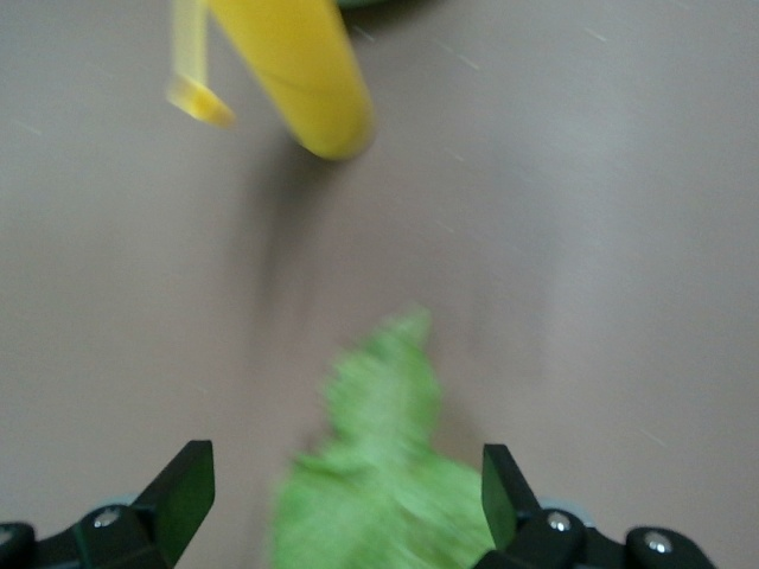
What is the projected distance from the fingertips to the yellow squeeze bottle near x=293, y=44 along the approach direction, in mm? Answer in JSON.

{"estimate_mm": 35}

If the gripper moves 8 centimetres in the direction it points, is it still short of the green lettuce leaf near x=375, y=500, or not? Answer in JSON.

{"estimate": false}

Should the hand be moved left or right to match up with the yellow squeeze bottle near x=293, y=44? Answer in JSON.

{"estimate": "left"}

